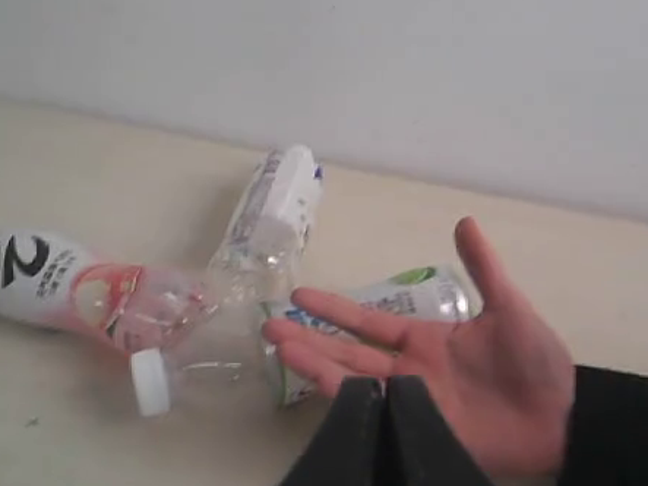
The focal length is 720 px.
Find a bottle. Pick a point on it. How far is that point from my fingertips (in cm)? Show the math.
Where the fingertips would meet: pixel (388, 432), depth ≈ 12.0 cm
Bottle: pixel (38, 278), depth ≈ 48.1 cm
Ahead = object depth − fingertip depth = 48.1 − 12.0 = 36.1 cm
Right of the fingertips ≈ -22.7 cm
Down from the fingertips ≈ -0.1 cm
Straight-line distance = √(ahead² + right² + down²) = √(36.1² + (-22.7)² + (-0.1)²) = 42.6 cm
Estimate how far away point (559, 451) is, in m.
0.35
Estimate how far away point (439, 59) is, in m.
0.66
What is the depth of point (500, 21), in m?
0.63
